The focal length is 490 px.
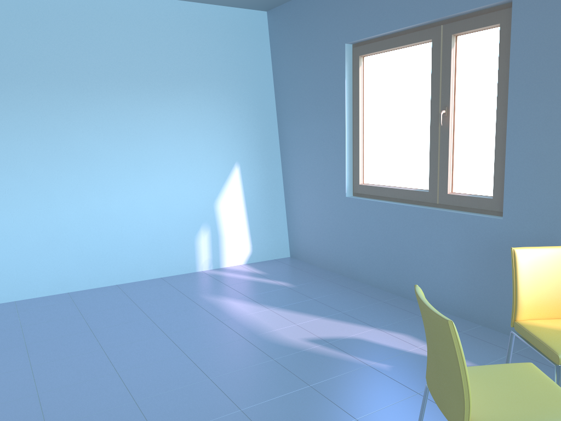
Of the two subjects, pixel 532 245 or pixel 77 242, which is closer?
pixel 532 245

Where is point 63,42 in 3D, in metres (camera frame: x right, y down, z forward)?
(-1.77, -1.37, 3.95)

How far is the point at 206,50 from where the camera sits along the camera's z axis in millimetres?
4602

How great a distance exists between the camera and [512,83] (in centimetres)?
279

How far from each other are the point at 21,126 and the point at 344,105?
2.58 m

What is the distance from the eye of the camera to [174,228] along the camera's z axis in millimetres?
4416

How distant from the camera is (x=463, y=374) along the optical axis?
56.6 inches

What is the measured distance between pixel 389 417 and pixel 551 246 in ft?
3.61

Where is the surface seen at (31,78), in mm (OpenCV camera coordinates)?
(-1962, -1042, 3828)

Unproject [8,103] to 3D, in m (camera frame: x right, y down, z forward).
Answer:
(-2.09, -0.82, 3.74)

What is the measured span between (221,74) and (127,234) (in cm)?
175

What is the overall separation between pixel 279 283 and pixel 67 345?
175 centimetres

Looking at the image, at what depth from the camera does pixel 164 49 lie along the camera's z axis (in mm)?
4390

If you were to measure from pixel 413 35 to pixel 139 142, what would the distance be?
7.91 feet

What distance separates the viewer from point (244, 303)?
3673 mm

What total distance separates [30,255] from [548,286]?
3618 millimetres

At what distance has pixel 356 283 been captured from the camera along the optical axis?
4.09 metres

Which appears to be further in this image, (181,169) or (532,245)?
(181,169)

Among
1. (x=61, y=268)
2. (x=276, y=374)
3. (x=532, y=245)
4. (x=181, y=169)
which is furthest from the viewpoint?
(x=181, y=169)

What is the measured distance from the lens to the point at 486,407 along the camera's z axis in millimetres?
1543

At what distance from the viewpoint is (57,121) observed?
154 inches

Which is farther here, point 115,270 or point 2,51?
point 115,270

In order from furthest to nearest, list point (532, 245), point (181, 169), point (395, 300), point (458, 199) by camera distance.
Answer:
point (181, 169)
point (395, 300)
point (458, 199)
point (532, 245)
